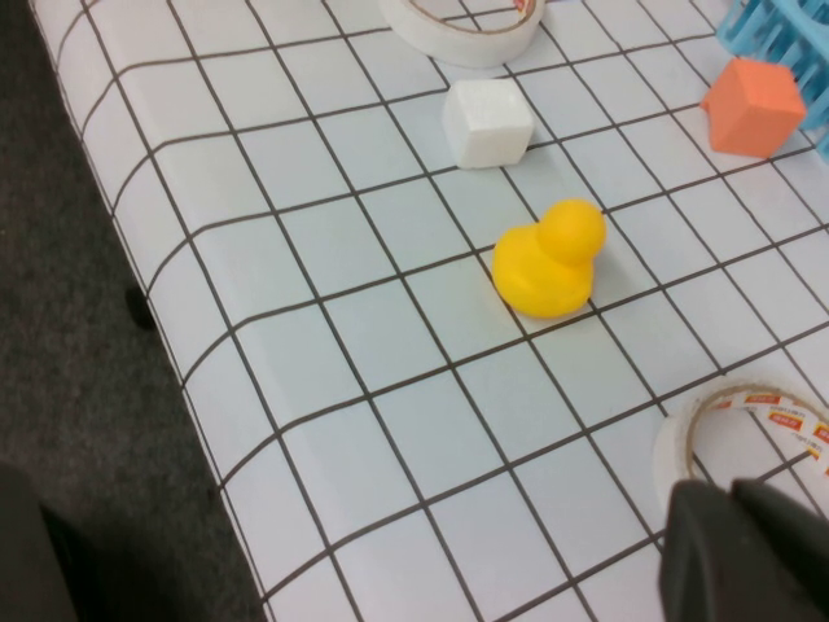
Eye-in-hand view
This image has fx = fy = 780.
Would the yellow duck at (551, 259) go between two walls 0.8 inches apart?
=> no
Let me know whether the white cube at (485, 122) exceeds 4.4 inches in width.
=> no
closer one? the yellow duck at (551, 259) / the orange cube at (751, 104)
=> The yellow duck, by the look of it.
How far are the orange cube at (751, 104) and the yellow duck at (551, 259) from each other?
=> About 7 inches apart.
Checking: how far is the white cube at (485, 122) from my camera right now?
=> Looks like 15 inches.
